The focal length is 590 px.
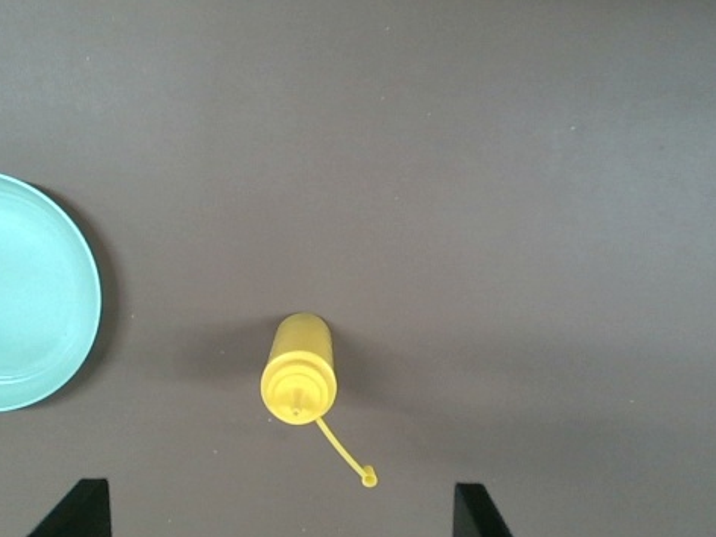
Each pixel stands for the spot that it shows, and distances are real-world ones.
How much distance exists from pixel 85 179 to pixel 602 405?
1.586 ft

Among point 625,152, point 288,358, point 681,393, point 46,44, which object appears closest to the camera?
point 288,358

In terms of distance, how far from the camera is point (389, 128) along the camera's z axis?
48.1cm

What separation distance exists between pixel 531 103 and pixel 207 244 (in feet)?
0.951

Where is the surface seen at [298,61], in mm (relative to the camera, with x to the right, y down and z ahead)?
(-48, -165, 470)

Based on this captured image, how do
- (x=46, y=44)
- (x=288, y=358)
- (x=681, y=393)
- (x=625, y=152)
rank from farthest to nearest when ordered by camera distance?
(x=681, y=393) → (x=625, y=152) → (x=46, y=44) → (x=288, y=358)

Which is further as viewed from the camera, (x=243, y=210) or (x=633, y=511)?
(x=633, y=511)

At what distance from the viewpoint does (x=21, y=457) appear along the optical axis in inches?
19.52

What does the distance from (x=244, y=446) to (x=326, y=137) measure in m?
0.275

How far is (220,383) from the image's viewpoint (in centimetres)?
49.9

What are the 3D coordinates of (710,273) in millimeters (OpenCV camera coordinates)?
(302, 5, 517)

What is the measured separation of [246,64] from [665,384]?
45.1 centimetres

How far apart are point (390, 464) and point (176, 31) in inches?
15.99

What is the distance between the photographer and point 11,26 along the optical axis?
1.476 ft

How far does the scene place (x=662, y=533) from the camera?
548 mm

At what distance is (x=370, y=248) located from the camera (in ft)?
1.615

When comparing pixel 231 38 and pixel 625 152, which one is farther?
pixel 625 152

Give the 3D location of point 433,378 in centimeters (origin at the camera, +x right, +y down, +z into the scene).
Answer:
(6.4, 9.5, 51.1)

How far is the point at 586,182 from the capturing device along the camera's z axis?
0.499 metres

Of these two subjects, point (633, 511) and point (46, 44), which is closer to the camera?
point (46, 44)

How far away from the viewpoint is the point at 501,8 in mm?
476

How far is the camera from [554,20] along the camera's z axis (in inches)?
18.92

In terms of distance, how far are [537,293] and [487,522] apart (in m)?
0.403
